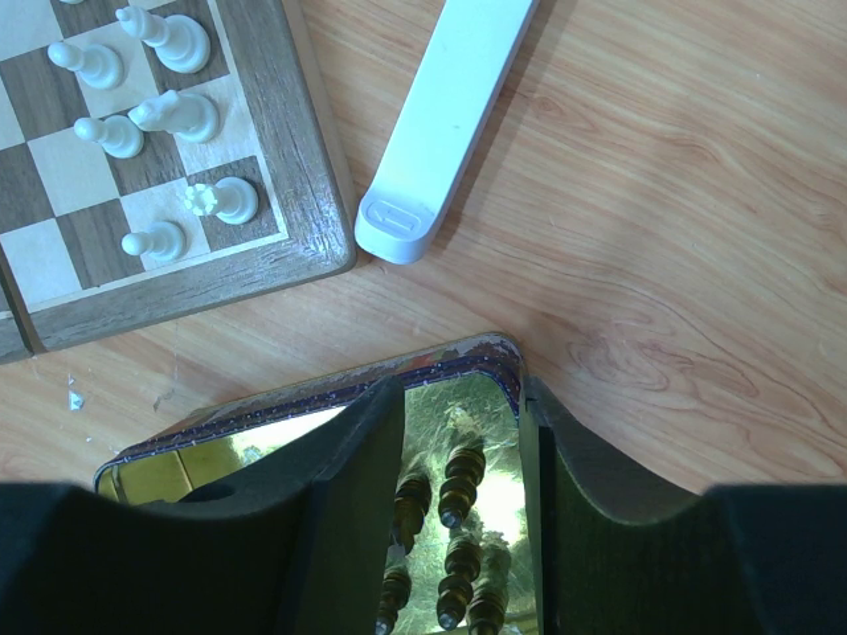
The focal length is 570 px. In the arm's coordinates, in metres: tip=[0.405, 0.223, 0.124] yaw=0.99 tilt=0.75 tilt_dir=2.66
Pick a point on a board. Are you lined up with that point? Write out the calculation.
Board: at (65, 197)
Going straight down, the gripper lands at: (481, 348)
Gap right in the picture ≈ -0.170 m
Gap up in the picture ≈ 0.057 m
Picture right, in the arm's axes = (cos(yaw), sin(yaw)) = (cos(0.99), sin(0.99)) = (0.549, 0.836)
Picture up, in the arm's axes = (-sin(yaw), cos(yaw)) = (-0.836, 0.549)
Move = gap right × picture right + gap up × picture up = -0.170 × (0.549, 0.836) + 0.057 × (-0.836, 0.549) = (-0.141, -0.111) m
Goal = tip + move = (0.405, 0.223) + (-0.141, -0.111) = (0.264, 0.112) m
Length of the move = √((-0.141)² + (-0.111)²) = 0.179 m
Lined up (within 0.02 m)? 0.179 ≥ 0.02, so no
